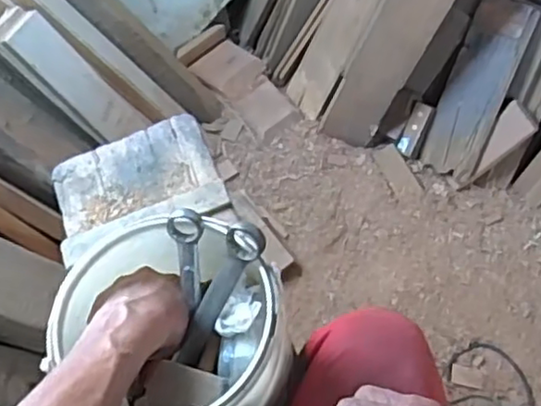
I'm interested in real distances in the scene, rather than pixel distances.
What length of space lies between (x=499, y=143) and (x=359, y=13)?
0.40 meters

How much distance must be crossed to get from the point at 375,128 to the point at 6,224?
741 millimetres

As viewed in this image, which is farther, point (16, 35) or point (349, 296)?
point (349, 296)

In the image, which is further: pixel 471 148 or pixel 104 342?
pixel 471 148

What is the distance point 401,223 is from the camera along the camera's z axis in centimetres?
139.0

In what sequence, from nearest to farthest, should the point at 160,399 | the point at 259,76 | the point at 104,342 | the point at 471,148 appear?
1. the point at 104,342
2. the point at 160,399
3. the point at 471,148
4. the point at 259,76

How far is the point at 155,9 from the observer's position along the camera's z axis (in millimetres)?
1464

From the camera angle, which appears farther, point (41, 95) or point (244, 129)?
point (244, 129)

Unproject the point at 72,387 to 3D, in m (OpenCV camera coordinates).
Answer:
(-0.130, 0.121, 0.458)

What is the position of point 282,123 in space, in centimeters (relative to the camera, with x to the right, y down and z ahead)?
(2.8, -17.8, 145.8)

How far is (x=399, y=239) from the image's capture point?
4.519 feet

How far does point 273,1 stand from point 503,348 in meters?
0.91

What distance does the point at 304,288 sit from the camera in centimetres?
135.6

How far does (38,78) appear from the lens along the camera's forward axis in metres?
1.14

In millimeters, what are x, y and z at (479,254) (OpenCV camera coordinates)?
(445, 111, 1366)

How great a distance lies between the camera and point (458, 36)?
1.34 metres

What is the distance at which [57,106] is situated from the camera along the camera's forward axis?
117.8 cm

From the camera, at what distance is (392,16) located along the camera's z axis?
47.32 inches

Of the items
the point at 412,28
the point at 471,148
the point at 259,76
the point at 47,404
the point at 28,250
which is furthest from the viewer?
the point at 259,76

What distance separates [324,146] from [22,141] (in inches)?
24.11

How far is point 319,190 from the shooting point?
1397 millimetres

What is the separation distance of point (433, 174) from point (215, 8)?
2.077 feet

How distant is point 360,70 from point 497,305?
22.03 inches
